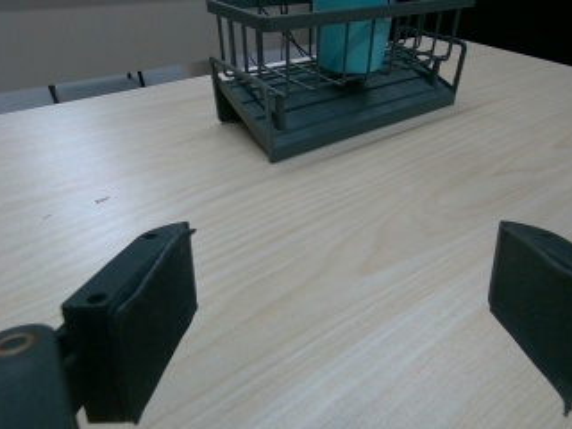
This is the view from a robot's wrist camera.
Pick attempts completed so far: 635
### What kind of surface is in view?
A light wood-grain tabletop

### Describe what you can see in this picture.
A dark wire rack with a teal object in it stands toward the back of a light wood-grain tabletop. The dark fingers of a gripper show at the left and right edges, and the table between them is empty.

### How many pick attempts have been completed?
635 pick attempts have been completed so far.

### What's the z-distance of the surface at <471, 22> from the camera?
111.5cm

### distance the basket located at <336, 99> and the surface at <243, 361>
26.3cm

